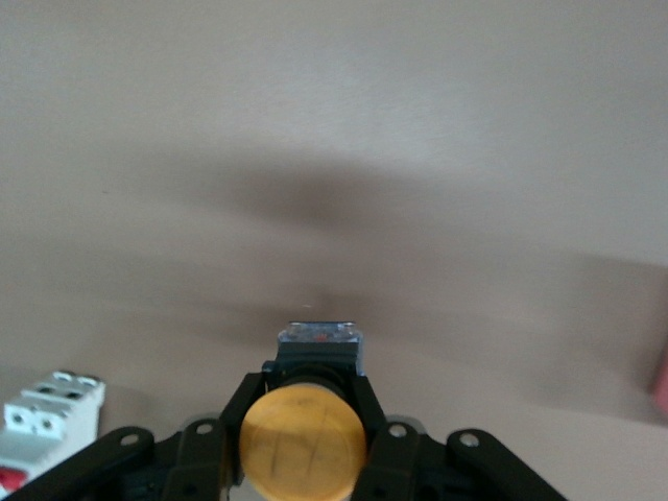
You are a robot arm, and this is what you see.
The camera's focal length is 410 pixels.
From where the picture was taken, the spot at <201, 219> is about 252 millimetres away.
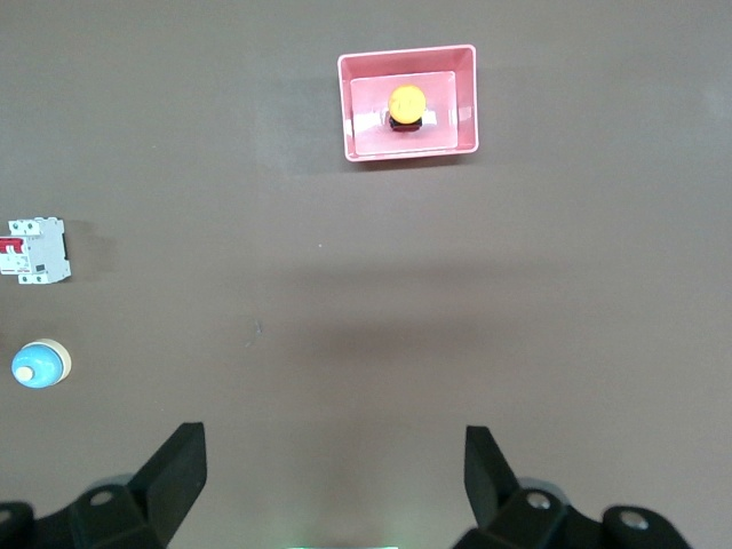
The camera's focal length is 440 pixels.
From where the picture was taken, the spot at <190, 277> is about 574 millimetres away.
